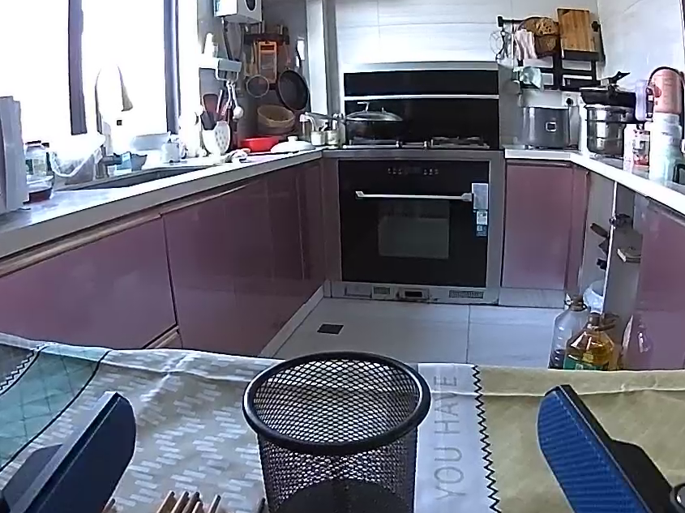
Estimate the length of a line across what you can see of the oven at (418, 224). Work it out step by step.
Real size ≈ 82.8 cm
Edge pixels: (335, 221), (501, 227)
Apparent size = sqrt((501 - 335)^2 + (227 - 221)^2) = 166 px
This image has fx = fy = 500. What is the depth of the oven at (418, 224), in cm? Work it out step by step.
Depth = focal length * real size / apparent size = 500 * 82.8 / 166 = 249.4 cm
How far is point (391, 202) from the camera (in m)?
2.43
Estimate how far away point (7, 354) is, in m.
0.45
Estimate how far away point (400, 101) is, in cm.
266.4
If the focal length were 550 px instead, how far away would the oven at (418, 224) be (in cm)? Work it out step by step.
Depth = focal length * real size / apparent size = 550 * 82.8 / 166 = 274.3 cm
